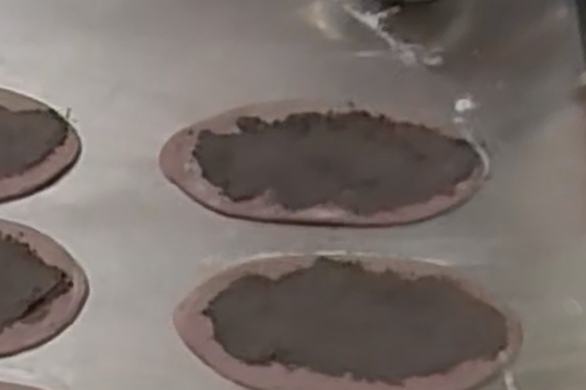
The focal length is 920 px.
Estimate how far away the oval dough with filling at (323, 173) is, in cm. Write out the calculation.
Edge pixels: (159, 157), (487, 173)
Actual span ≈ 19.5 cm
Apparent span = √((487 − 159)² + (173 − 157)²) = 328 px
Distance from the camera = focal length × actual span ÷ apparent span = 920 × 19.5 ÷ 328 = 54.7 cm
